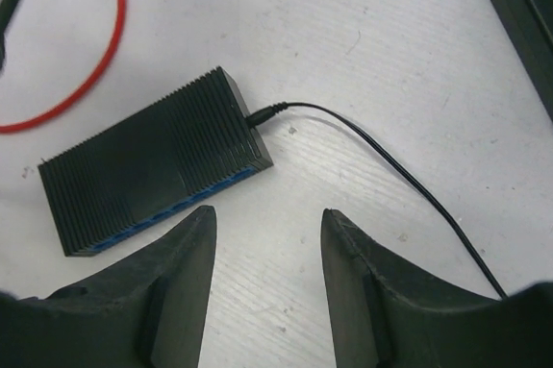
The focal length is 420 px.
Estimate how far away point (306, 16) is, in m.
0.281
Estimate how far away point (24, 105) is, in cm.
31.7
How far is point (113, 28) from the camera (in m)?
0.312
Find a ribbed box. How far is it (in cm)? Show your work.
Position in the image: (184, 149)
Edge pixels: (52, 213), (246, 115)
Size in the image = √((246 - 52)² + (213 - 115)²) = 217 px
True size ≈ 13.9 cm
Distance from the camera = focal length × true size / size in the image = 420 × 13.9 / 217 = 26.9 cm
